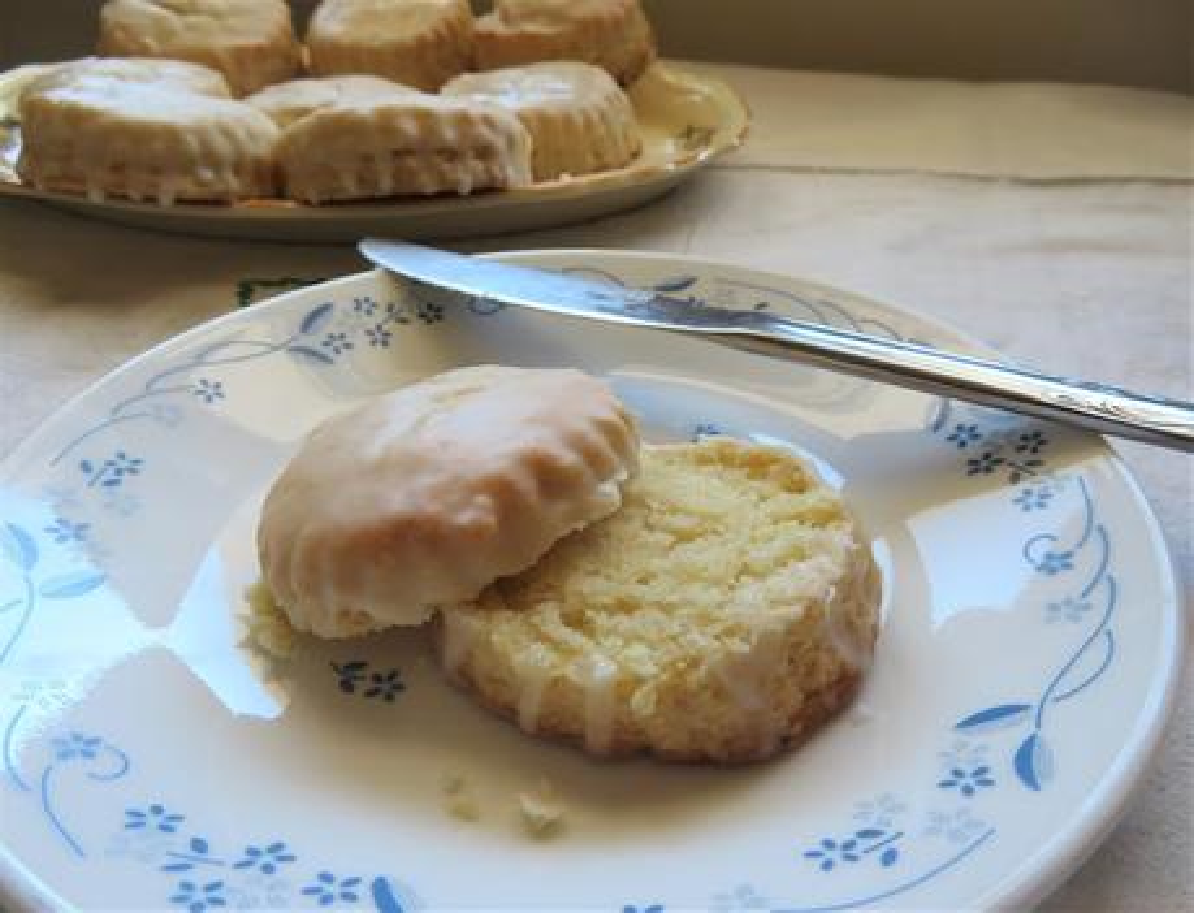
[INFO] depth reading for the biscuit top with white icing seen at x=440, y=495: 0.329 m
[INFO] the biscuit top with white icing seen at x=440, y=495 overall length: 0.061 m
